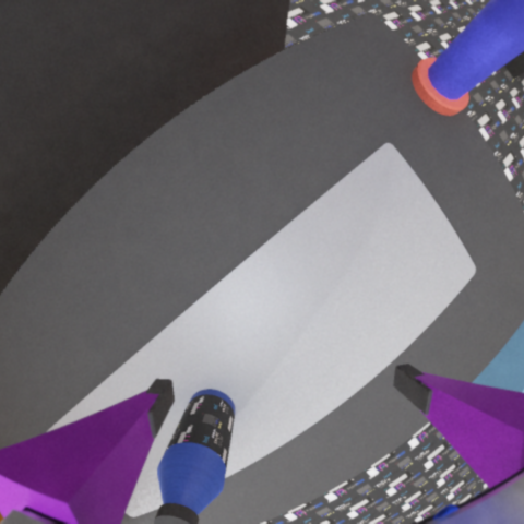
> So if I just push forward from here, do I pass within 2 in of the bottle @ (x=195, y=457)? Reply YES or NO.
NO
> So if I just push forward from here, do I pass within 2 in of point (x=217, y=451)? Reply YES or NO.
NO
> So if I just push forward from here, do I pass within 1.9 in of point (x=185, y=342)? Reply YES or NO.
NO
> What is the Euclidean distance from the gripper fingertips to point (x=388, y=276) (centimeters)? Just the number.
24.0
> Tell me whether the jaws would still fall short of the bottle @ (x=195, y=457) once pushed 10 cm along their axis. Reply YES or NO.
NO
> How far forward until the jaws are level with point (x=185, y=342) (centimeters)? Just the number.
19.9
